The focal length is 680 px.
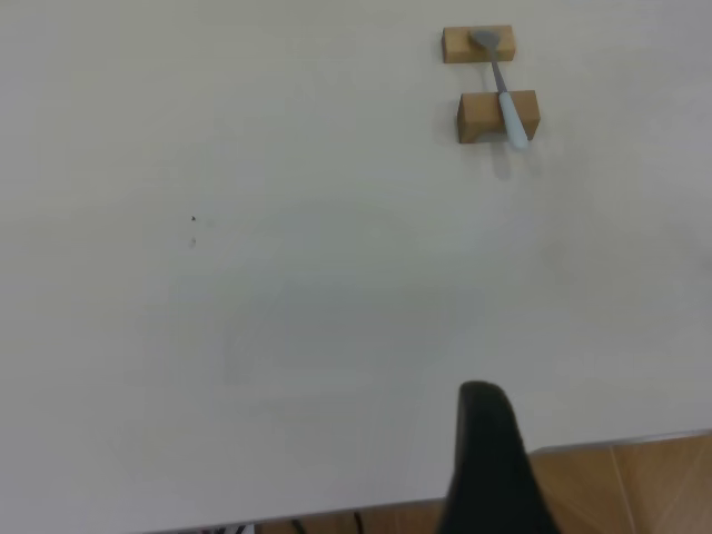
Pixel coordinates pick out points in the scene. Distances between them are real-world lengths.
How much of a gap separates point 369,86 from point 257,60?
0.106 m

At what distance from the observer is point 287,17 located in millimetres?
645

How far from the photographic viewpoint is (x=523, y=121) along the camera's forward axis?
55.1 cm

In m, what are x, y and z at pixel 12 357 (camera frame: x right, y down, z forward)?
(-0.254, 0.060, 0.498)

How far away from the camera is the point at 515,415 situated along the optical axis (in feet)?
1.549

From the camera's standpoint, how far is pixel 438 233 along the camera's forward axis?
0.539 metres

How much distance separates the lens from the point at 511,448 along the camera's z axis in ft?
0.329

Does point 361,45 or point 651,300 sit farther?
point 361,45

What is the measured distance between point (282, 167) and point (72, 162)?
0.174 metres

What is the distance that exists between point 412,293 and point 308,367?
9.6cm

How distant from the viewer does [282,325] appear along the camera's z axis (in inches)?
19.91

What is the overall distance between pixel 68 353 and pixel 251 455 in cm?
15.7

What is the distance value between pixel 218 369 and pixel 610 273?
0.302 meters

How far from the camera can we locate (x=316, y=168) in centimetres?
56.8

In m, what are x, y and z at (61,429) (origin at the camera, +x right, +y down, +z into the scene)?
(-0.208, 0.107, 0.474)

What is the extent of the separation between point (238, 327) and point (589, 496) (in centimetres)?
98.4

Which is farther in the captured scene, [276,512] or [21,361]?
[21,361]

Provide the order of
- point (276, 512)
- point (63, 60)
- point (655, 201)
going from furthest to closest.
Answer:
point (63, 60) > point (655, 201) > point (276, 512)

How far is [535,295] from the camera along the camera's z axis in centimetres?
51.4

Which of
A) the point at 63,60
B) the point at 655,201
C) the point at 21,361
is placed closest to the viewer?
the point at 21,361

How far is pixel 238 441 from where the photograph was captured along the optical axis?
1.536 feet

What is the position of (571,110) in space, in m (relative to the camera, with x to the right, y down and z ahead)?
(0.179, -0.142, 0.591)
